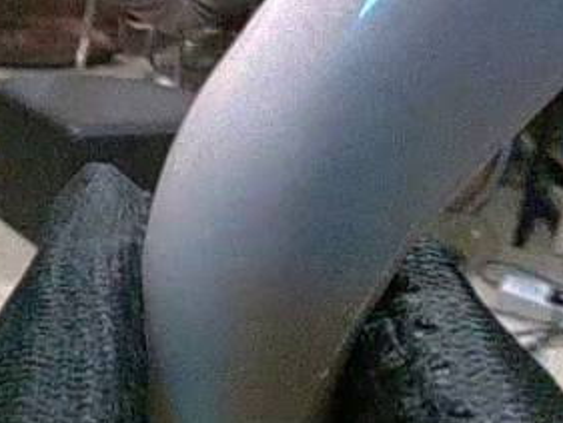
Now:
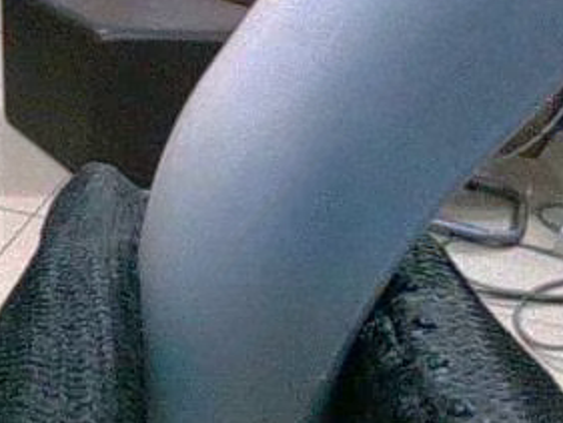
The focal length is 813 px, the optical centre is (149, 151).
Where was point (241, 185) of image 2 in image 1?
moved
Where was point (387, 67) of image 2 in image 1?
moved
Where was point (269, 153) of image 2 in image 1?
moved
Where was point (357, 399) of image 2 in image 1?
on the gripper
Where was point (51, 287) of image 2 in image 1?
on the gripper
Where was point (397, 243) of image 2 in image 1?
on the gripper
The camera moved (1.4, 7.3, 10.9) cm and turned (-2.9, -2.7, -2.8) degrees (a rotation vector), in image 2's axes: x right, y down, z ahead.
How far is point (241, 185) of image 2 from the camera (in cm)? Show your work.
In image 1: it moved, so can't triangulate
Depth: about 6.3 cm
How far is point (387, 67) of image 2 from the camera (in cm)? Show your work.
In image 1: it moved, so can't triangulate
Depth: about 5.9 cm
